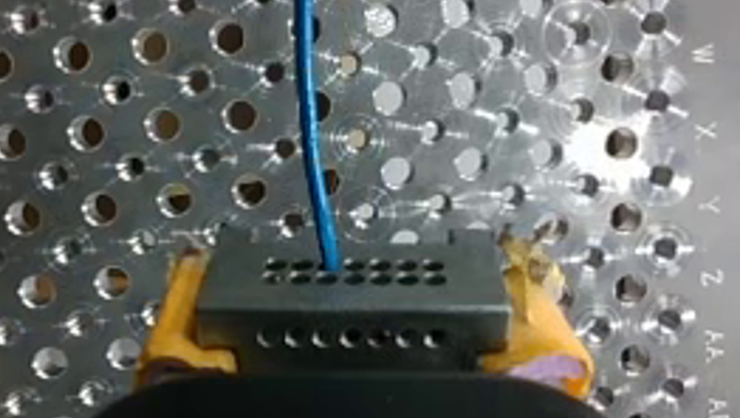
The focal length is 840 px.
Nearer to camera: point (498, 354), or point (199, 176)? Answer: Point (498, 354).
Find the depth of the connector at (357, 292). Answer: 117 millimetres.
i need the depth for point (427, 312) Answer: 114 millimetres.
